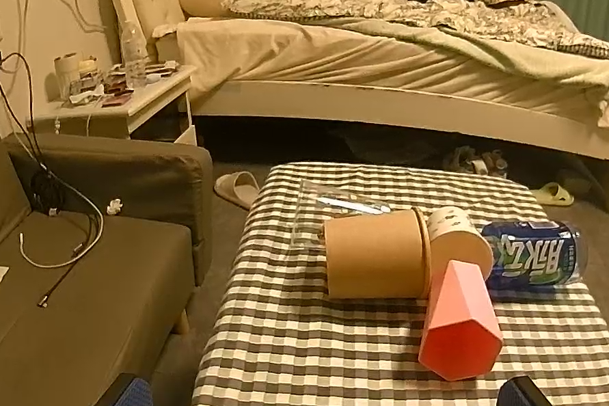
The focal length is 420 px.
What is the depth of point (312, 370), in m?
0.335
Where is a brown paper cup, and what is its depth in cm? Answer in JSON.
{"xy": [379, 255], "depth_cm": 35.2}
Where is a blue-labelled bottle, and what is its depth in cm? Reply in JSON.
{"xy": [538, 255], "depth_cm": 38.0}
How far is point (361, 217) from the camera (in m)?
0.373
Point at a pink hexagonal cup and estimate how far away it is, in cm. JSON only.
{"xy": [462, 338], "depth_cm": 30.4}
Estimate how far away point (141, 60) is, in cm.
104.8
